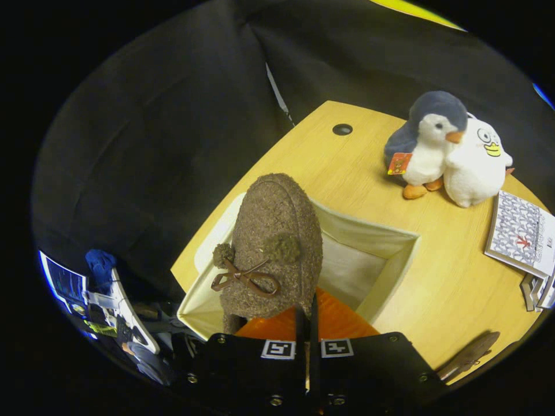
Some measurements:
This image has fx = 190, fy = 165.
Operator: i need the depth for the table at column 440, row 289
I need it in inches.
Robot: It's 8.2 in away.
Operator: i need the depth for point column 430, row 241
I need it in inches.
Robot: It's 10.1 in away.
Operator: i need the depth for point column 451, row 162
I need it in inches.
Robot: It's 7.9 in away.
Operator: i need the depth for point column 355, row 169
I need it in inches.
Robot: It's 15.4 in away.
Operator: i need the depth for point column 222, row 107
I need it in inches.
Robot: It's 24.9 in away.
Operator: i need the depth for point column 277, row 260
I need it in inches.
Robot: It's 4.5 in away.
